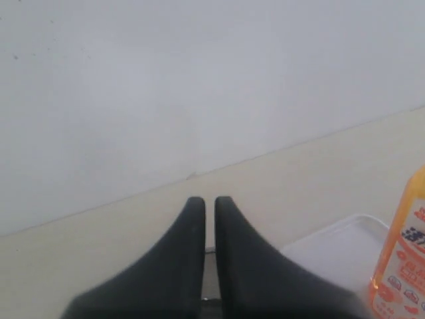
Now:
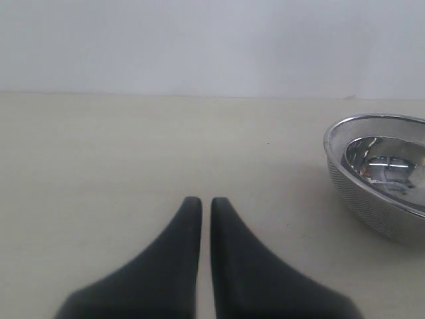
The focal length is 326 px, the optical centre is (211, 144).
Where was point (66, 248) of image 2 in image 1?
out of view
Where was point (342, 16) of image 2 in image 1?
[149, 112]
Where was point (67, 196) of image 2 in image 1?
out of view
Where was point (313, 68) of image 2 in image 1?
[139, 165]
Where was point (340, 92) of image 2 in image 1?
[179, 177]
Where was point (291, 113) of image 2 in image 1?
[121, 230]
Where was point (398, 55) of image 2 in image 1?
[223, 131]
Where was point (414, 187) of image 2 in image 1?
out of view
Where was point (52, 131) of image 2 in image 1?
out of view
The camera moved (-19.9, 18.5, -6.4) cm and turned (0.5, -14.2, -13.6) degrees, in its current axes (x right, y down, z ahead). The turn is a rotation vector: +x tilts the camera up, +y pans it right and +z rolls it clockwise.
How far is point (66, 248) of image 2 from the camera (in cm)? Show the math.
In image 1: out of view, so can't triangulate
Depth by eye ≈ 33.7 cm
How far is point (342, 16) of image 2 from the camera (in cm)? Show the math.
In image 1: (149, 112)
Lens distortion: small
Corrected for the turn = (149, 112) rotated by (-0.5, 14.2, 13.6) degrees = (239, 111)
Disparity in x = 239 − 342 = -103 px
Pixels from centre = 239 − 211 = 28 px
Depth = (focal length × move right − pixels from centre × move ahead) ÷ disparity = (326 × (-19.9) − 28 × (-6.4)) ÷ (-103) = (-6487.4 − (-179.2)) ÷ (-103) = -6308.2 ÷ (-103) = 61.2 cm
